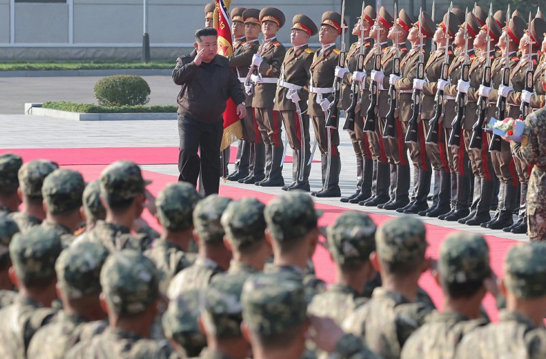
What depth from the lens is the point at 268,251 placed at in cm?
1153

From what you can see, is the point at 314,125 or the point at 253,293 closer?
the point at 253,293

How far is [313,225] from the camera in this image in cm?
1115

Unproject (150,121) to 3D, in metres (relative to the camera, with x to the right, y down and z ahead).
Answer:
(-1.90, -0.90, 46.18)

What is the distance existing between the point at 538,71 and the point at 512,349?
53.5 ft

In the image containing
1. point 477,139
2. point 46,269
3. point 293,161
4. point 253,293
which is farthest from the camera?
point 293,161

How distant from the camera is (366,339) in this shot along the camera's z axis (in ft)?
32.9

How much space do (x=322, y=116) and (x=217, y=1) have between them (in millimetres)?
2509

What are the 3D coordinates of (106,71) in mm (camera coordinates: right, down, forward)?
(-3815, -2486, 68348)

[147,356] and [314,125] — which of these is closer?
[147,356]

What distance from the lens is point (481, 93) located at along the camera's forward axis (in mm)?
25989

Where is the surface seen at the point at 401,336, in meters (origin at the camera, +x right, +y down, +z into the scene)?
(0.43, 0.52, 9.93)

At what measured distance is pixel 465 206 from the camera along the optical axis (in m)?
26.9

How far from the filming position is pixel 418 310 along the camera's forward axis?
32.9 feet

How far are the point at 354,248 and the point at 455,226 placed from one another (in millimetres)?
15715

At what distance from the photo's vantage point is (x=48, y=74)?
6718cm

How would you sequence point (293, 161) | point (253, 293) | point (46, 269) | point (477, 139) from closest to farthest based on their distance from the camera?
point (253, 293) < point (46, 269) < point (477, 139) < point (293, 161)

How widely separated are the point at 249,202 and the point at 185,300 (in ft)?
6.36

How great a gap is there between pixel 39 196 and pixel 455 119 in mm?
12657

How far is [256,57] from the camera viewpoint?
31260 mm

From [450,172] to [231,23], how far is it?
531 centimetres

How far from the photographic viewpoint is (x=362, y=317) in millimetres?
10040

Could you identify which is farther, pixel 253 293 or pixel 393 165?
pixel 393 165
